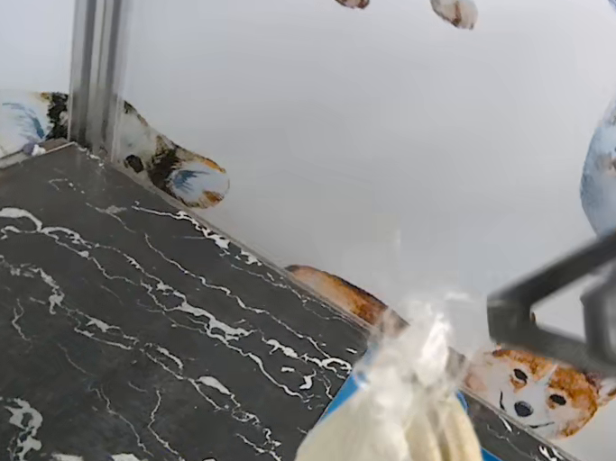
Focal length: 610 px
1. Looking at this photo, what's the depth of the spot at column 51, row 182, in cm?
66.7 cm
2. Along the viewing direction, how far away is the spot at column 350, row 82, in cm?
59.8 cm
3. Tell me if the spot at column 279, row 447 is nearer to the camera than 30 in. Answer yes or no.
Yes
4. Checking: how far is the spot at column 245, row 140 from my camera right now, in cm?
68.7 cm
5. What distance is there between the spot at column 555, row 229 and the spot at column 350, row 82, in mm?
235 mm
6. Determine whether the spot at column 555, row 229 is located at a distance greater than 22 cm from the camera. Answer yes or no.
Yes
